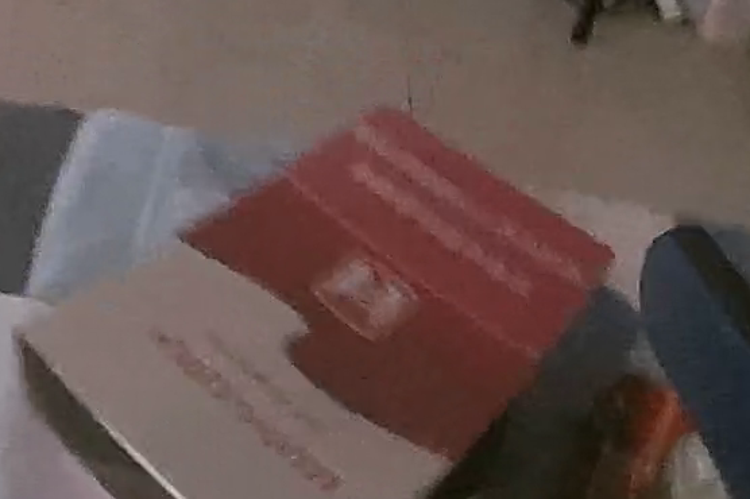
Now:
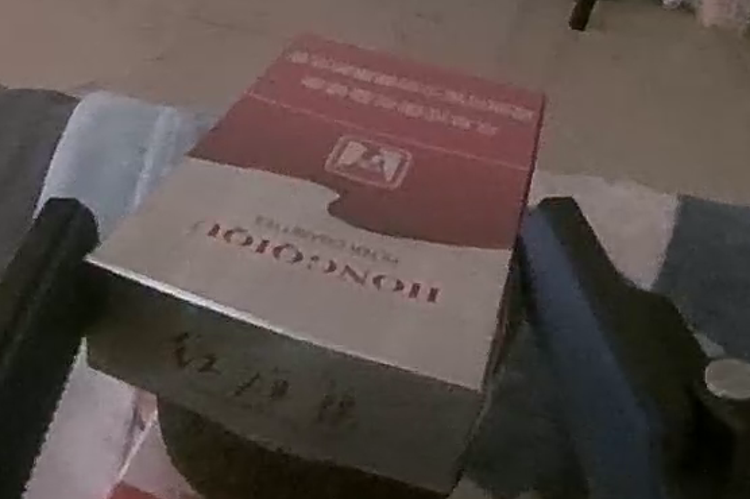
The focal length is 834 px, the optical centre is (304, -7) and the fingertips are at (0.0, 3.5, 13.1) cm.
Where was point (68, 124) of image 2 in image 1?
[74, 141]
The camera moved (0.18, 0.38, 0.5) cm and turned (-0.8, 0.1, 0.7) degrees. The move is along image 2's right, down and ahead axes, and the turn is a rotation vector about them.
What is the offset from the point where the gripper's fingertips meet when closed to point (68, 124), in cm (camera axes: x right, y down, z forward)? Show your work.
Match in image 1: (74, 141)
Lens distortion: small
Without the rotation = (74, 141) rotated by (0.8, -0.1, -0.7) degrees = (75, 132)
Disparity in y = 132 - 124 = 8 px, too small to triangulate
Estimated depth ≈ 28.5 cm
Right of the camera ≈ -8.4 cm
Down from the camera ≈ 4.7 cm
Offset = (right, down, depth) - fingertips = (-8.4, 4.7, 28.5) - (0.0, 3.5, 13.1) = (-8.4, 1.2, 15.4) cm
Would closing now pinch that exact spot? no
